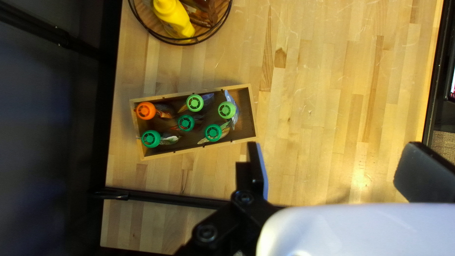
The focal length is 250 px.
The span of the orange cap at (146, 110) from edge to edge is 3.6 cm.
